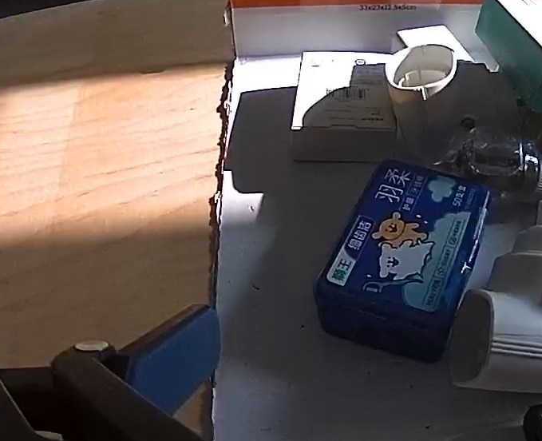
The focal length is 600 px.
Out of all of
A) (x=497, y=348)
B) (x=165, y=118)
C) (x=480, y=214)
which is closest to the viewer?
(x=497, y=348)

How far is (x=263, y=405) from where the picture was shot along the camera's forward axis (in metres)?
0.239

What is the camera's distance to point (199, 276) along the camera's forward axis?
0.288 metres

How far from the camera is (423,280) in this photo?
235 millimetres

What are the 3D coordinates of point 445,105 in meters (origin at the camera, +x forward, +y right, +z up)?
(0.278, 0.084, 0.056)

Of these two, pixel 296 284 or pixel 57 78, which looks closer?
pixel 296 284

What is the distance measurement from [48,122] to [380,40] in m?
0.237

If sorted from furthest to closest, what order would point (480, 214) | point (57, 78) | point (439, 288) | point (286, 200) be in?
1. point (57, 78)
2. point (286, 200)
3. point (480, 214)
4. point (439, 288)

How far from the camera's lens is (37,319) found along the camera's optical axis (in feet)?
0.913

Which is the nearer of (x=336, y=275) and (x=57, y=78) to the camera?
(x=336, y=275)

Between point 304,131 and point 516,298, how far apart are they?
15.2cm

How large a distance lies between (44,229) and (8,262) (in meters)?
0.028

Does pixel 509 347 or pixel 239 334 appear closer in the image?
pixel 509 347

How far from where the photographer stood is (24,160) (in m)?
0.360

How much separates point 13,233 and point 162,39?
0.656ft

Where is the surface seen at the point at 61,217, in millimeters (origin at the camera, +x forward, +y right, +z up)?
(323, -119, 0)

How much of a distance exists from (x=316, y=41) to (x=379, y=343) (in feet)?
0.770

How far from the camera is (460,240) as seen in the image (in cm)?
24.6

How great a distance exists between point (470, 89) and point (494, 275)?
4.12 inches

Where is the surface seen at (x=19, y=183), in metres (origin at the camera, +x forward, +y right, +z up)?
(0.347, -0.157, 0.020)

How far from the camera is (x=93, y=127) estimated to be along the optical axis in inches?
14.77

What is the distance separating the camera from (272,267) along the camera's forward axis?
28.5 cm

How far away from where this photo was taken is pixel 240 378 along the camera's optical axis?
0.816 ft
